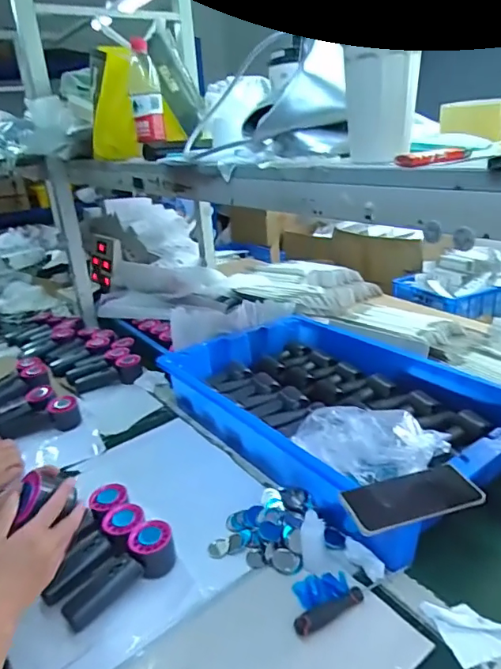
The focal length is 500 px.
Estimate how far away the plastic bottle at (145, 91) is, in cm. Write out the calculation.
Edges: (135, 37), (153, 143)
True span parallel to the image plane ≈ 22.6 cm
Apparent span = sqrt((153 - 135)^2 + (143 - 37)^2) = 108 px
Depth = focal length * true span / apparent span = 500 * 22.6 / 108 = 104.6 cm
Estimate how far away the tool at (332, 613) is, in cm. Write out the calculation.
Edges: (294, 631), (362, 591)
True span parallel to the image plane ≈ 9.2 cm
Apparent span = sqrt((362 - 294)^2 + (631 - 591)^2) = 79 px
Depth = focal length * true span / apparent span = 500 * 9.2 / 79 = 58.2 cm
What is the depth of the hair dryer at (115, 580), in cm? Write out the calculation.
Edges: (68, 624), (172, 532)
True span parallel to the image plane ≈ 18.1 cm
Apparent span = sqrt((172 - 68)^2 + (624 - 532)^2) = 139 px
Depth = focal length * true span / apparent span = 500 * 18.1 / 139 = 65.1 cm
